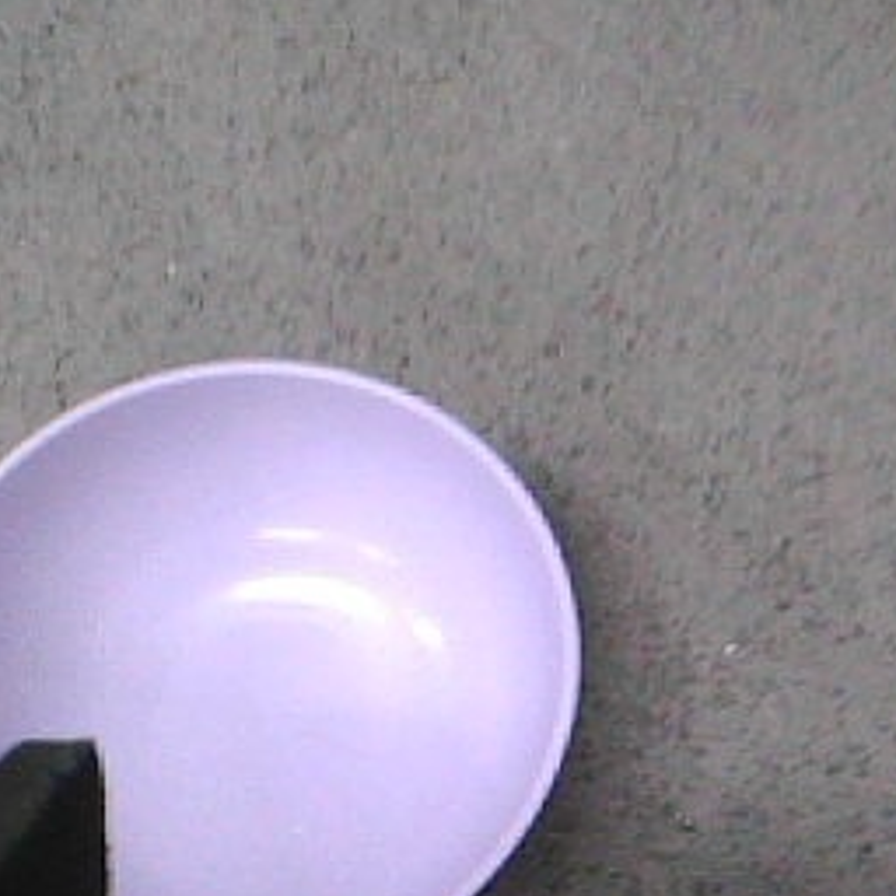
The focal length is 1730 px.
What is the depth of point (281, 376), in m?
0.38
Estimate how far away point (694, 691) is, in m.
0.41
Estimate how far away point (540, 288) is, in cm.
46.1
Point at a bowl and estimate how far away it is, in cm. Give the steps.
Position in the image: (253, 575)
Edge pixels: (4, 459), (490, 877)
Apparent size = sqrt((490 - 4)^2 + (877 - 459)^2) = 641 px
Physical size: about 13.5 cm
Depth = focal length * physical size / apparent size = 1730 * 13.5 / 641 = 36.4 cm
